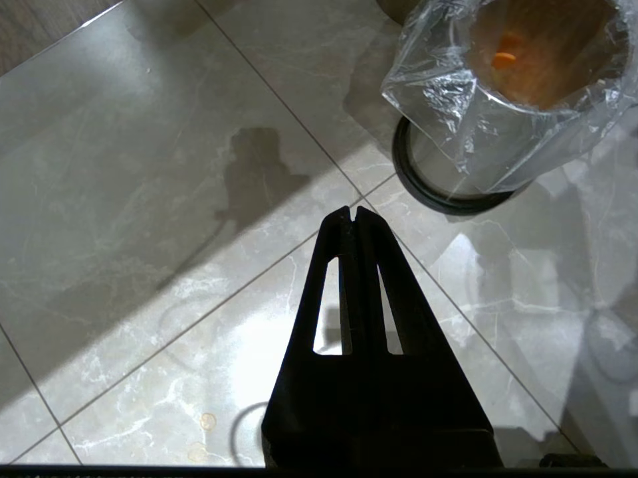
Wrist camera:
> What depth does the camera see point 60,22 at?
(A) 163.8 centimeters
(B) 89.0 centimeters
B
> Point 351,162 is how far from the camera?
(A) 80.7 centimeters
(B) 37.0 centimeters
A
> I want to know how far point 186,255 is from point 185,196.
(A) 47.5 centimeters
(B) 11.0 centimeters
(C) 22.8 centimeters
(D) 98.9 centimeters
B
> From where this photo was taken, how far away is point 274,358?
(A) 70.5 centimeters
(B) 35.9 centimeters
A
